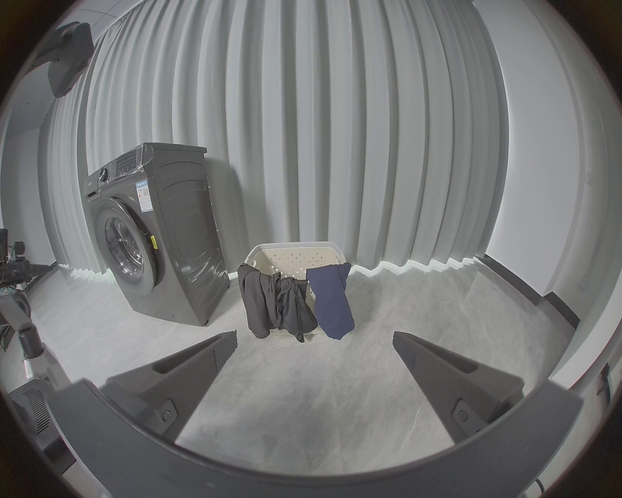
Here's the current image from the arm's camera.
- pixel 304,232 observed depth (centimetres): 108
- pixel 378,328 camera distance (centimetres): 73
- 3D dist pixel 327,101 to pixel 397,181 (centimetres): 64
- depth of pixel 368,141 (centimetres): 86
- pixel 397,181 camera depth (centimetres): 98
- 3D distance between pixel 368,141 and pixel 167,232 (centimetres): 110
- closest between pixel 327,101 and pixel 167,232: pixel 167,232
